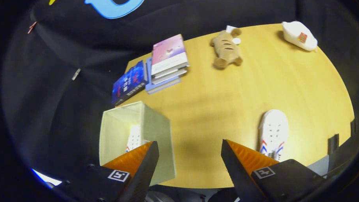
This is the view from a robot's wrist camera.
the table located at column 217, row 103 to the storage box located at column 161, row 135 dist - 23 cm
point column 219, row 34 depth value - 54 cm
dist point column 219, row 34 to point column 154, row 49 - 34 cm
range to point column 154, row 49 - 61 cm
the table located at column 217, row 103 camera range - 44 cm
